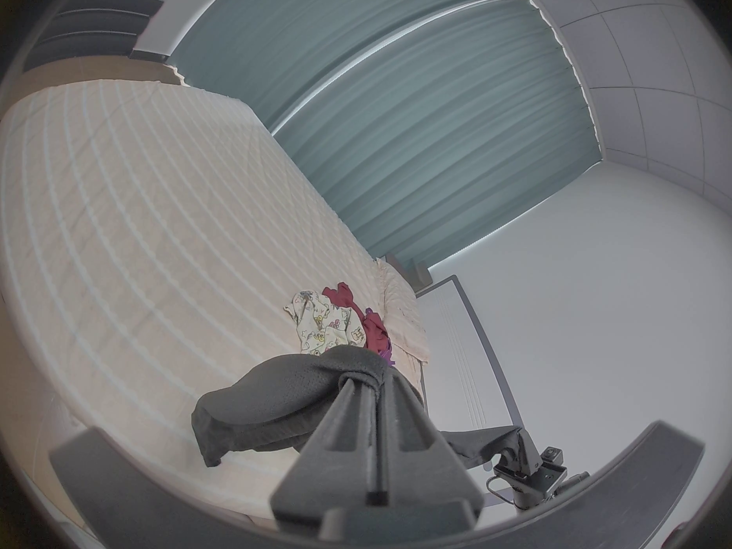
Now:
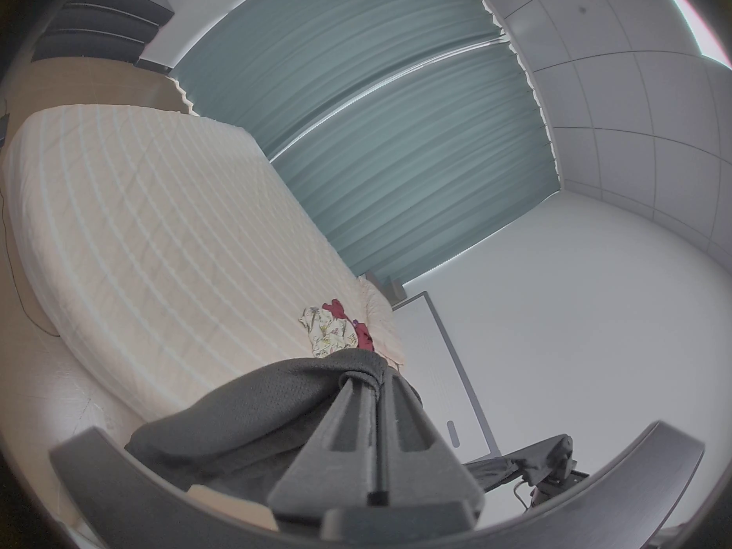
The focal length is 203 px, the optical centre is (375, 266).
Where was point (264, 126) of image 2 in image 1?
[266, 97]
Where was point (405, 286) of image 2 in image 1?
[430, 269]
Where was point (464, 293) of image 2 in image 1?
[500, 277]
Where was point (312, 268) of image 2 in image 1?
[314, 245]
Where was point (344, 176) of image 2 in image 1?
[355, 144]
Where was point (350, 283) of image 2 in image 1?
[364, 265]
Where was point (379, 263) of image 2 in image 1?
[401, 243]
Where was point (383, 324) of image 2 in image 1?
[403, 313]
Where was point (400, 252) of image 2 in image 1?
[424, 230]
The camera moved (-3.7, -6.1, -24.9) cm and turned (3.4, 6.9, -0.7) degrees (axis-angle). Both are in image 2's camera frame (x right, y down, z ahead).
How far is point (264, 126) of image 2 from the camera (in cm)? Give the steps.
Same point in image 1: (266, 97)
Lens distortion: too large to triangulate
Depth: about 137.9 cm
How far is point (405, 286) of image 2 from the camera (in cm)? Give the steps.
Same point in image 1: (430, 269)
Lens distortion: small
With the camera's turn undone = (430, 269) rotated by (-3.4, -6.9, 0.7) degrees = (404, 281)
Parallax in y = 281 - 286 = -5 px, too small to triangulate
Depth: about 222.8 cm
